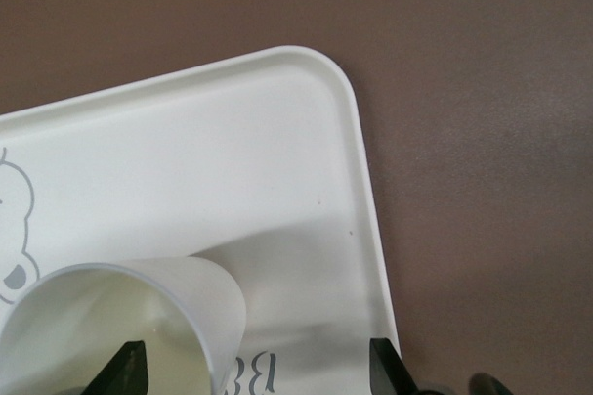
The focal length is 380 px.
Would the printed bear need a longer hook than the cup to pull it in to the camera? yes
To tow the cup farther from the printed bear, which way should the robot drag it, right or left? right
With focus locked on the cup, does the printed bear sit in front of the focus or behind the focus? behind the focus
If the cup tows the printed bear behind it, which way is the pair heading in the image, right or left? right
